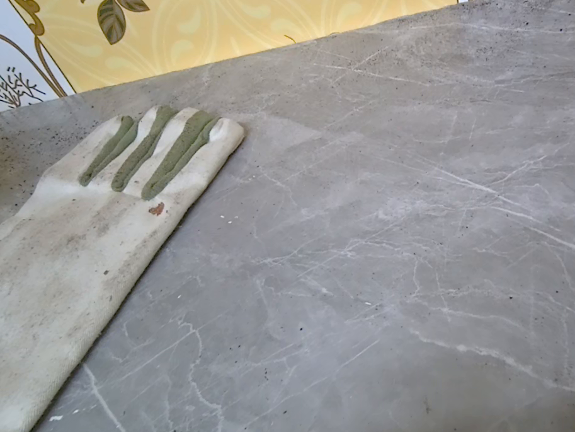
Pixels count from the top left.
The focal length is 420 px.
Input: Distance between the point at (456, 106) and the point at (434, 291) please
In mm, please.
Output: 155
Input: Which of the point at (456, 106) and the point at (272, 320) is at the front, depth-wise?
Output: point at (272, 320)
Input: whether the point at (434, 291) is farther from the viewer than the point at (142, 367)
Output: No
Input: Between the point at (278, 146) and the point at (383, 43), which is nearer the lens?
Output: point at (278, 146)
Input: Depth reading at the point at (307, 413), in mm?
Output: 184
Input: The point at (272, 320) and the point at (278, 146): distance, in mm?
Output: 143
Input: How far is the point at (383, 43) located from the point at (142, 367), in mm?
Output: 329
